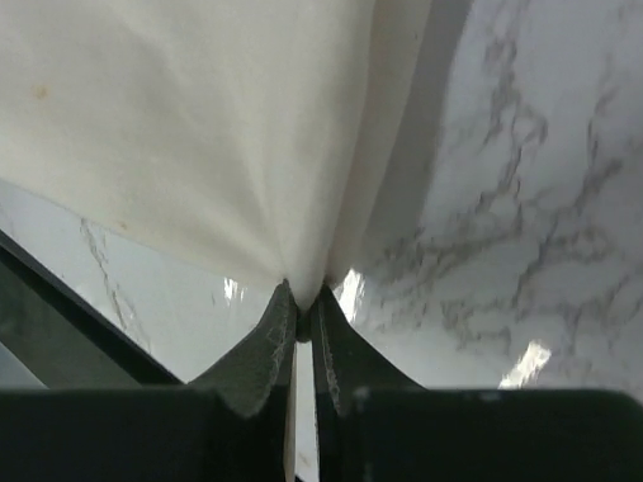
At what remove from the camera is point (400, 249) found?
14.1cm

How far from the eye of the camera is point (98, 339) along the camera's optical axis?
30.4cm

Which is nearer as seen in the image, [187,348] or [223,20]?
[223,20]

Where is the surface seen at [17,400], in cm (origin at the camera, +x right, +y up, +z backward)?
(-2.1, -1.1, -3.4)

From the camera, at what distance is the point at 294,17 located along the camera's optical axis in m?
0.125

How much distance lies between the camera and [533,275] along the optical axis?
12.2 centimetres

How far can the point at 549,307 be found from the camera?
123mm

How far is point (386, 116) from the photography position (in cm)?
12.3

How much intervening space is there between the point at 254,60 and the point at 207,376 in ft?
0.294

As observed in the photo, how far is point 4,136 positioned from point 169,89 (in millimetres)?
86

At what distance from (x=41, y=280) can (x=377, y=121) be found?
11.41 inches

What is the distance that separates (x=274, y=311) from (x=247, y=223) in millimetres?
54

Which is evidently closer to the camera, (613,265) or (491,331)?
(613,265)

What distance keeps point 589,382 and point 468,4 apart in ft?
0.315

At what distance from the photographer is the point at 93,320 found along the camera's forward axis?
30.2 cm

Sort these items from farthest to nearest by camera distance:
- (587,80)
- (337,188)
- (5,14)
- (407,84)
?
(5,14) → (337,188) → (407,84) → (587,80)

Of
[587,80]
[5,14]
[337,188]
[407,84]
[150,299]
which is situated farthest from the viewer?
[150,299]

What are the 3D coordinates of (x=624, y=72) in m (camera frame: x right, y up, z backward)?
(0.057, 0.032, -0.093)

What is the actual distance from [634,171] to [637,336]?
4.0 cm

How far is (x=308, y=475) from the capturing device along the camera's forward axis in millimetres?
228

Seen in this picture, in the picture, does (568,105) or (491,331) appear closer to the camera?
(568,105)

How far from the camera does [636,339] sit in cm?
11.5

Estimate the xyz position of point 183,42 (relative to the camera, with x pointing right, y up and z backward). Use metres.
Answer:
(-0.040, 0.058, -0.141)
